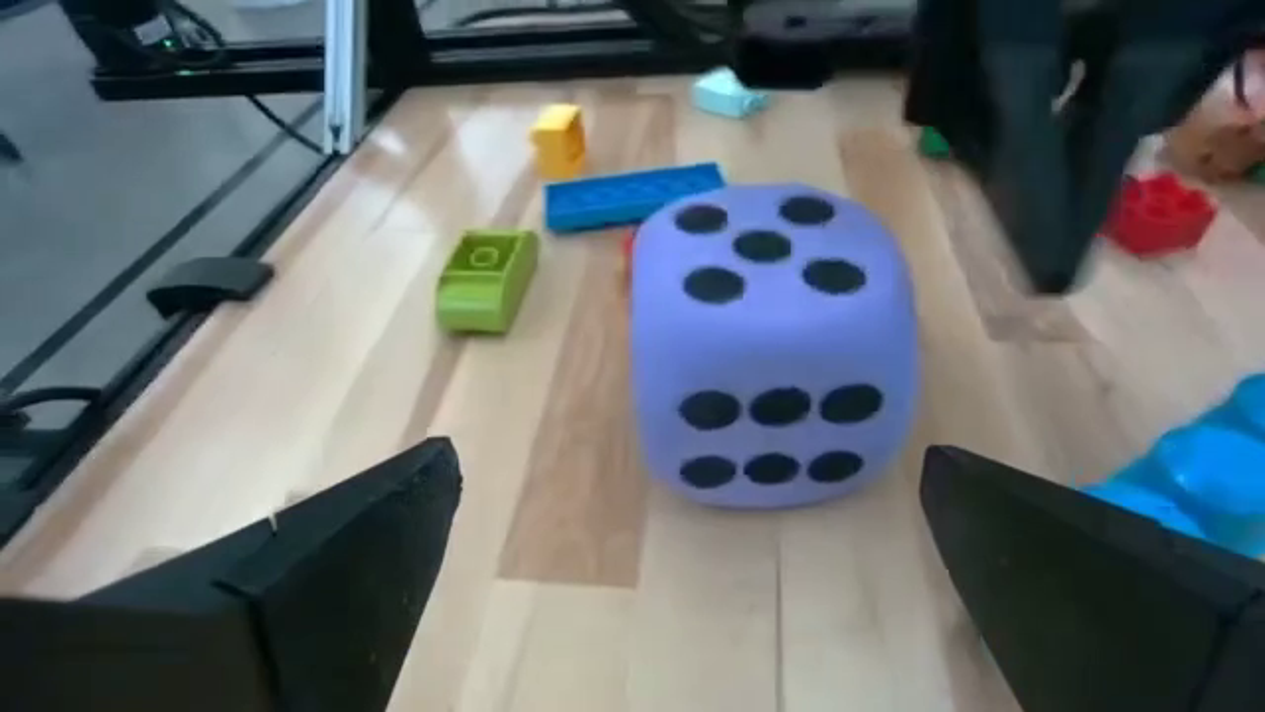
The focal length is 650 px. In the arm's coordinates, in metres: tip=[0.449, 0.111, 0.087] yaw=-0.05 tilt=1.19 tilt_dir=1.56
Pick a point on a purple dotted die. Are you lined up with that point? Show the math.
Purple dotted die: at (771, 356)
Going straight down, the gripper lands at: (707, 694)
Gap right in the image ≈ 0.022 m
Gap up in the image ≈ 0.056 m
Image right, in the arm's axes = (cos(yaw), sin(yaw)) = (cos(-0.05), sin(-0.05)) = (0.999, -0.050)
Image up, in the arm's axes = (-sin(yaw), cos(yaw)) = (0.050, 0.999)
Move = gap right * image right + gap up * image up = 0.022 * (0.999, -0.050) + 0.056 * (0.050, 0.999) = (0.025, 0.055) m
Goal = tip + move = (0.449, 0.111) + (0.025, 0.055) = (0.474, 0.166) m
Length of the move = sqrt(0.025^2 + 0.055^2) = 0.060 m
Lined up (within 0.02 m)? 0.060 >= 0.02, so no
